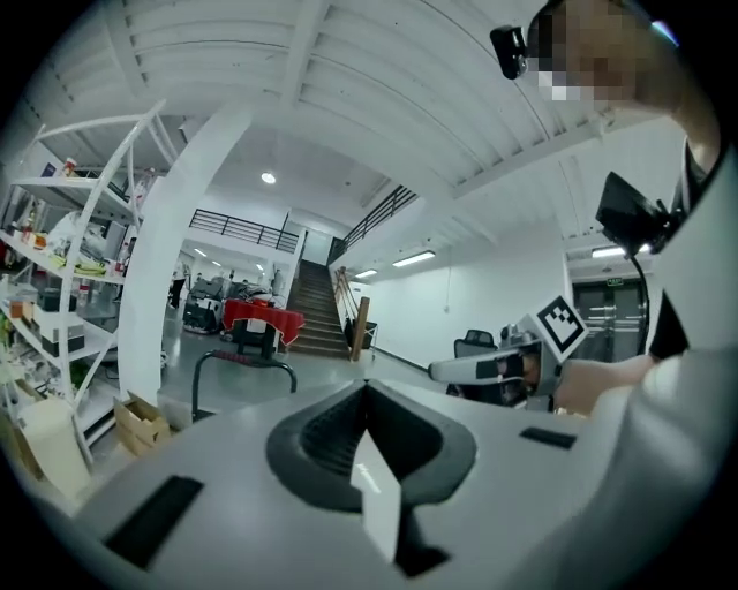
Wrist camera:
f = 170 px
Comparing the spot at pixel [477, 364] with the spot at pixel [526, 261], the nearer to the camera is the spot at pixel [477, 364].
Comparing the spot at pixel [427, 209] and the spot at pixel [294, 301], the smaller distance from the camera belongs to the spot at pixel [427, 209].
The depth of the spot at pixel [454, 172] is 1.6 meters.
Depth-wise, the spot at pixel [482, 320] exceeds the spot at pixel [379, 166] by 0.9 meters.
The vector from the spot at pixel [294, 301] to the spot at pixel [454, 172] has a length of 3.0 meters.
